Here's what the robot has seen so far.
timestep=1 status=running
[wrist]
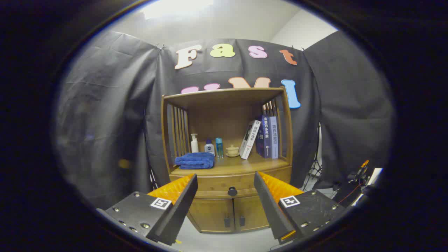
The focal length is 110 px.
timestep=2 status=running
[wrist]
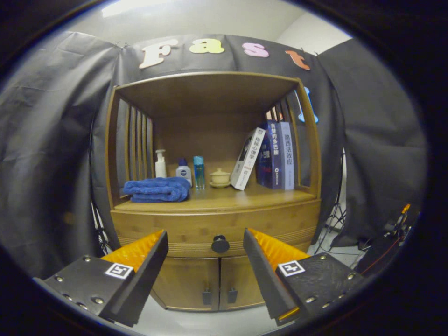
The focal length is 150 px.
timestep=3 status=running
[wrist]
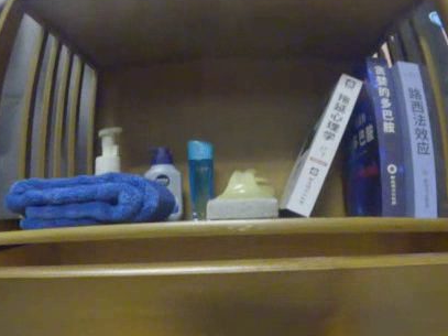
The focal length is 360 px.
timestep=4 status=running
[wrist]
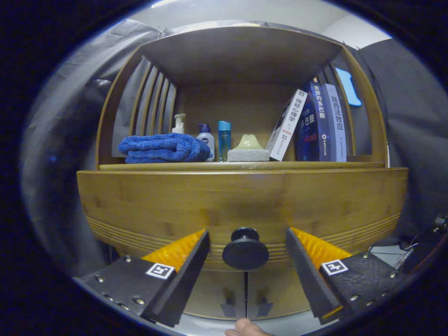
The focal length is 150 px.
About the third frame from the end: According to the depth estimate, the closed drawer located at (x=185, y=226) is thirty-one centimetres from the camera.
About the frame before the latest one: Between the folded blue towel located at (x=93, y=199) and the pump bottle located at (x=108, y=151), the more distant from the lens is the pump bottle.
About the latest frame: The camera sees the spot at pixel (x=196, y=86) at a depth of fifty-five centimetres.
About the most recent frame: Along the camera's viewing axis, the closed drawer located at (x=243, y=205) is eighteen centimetres out.
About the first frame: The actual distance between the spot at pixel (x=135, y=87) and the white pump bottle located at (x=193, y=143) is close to sixty-nine centimetres.
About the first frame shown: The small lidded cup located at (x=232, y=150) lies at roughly sixty-eight centimetres from the camera.
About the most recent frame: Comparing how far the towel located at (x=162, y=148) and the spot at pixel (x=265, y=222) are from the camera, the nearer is the spot at pixel (x=265, y=222).
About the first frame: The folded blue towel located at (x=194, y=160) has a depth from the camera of forty-nine centimetres.
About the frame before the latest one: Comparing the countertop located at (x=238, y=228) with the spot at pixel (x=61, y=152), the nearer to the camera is the countertop located at (x=238, y=228).
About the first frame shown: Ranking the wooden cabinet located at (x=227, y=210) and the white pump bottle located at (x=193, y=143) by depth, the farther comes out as the white pump bottle.
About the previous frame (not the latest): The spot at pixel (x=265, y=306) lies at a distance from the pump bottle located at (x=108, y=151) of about fifty-three centimetres.
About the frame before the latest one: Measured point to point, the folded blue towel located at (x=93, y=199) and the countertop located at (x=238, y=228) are sixteen centimetres apart.
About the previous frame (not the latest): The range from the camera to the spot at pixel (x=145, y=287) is thirteen centimetres.
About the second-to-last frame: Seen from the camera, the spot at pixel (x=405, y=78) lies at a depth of forty-five centimetres.
